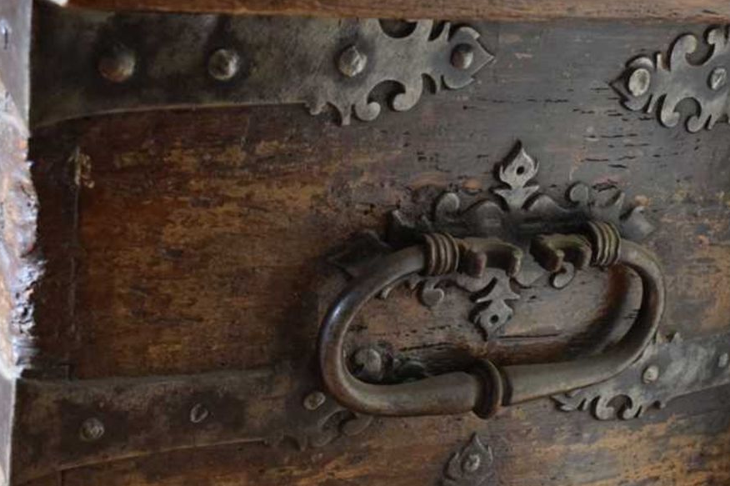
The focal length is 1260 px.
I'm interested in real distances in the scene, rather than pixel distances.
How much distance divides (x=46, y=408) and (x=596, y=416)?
1.44 feet

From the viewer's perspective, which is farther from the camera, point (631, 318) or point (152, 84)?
point (631, 318)

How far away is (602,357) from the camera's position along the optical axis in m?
0.92

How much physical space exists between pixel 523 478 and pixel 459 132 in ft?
1.02

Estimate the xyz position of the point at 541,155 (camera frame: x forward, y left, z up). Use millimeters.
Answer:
(858, -121, 60)

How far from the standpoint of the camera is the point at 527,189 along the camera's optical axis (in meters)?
0.86

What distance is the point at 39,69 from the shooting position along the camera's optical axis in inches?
26.8

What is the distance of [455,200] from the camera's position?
2.76 feet

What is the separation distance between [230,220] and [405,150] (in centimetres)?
12

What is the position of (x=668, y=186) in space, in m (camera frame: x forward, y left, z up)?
(0.92, -0.22, 0.04)

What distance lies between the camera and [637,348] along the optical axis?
92cm

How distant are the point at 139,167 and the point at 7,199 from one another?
0.08m

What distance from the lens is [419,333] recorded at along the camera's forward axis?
2.87 ft

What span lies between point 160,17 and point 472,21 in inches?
7.8

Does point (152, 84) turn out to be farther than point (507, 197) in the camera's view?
No

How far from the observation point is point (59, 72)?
26.9 inches

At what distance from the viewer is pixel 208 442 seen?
83cm

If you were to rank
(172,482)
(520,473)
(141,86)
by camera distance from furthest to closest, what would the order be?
(520,473), (172,482), (141,86)

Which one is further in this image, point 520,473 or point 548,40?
point 520,473

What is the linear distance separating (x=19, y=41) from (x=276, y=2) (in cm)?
14

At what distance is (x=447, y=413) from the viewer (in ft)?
2.87

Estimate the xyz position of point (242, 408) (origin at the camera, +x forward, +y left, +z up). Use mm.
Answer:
(827, 80, -109)

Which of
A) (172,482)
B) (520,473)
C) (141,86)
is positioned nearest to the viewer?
(141,86)
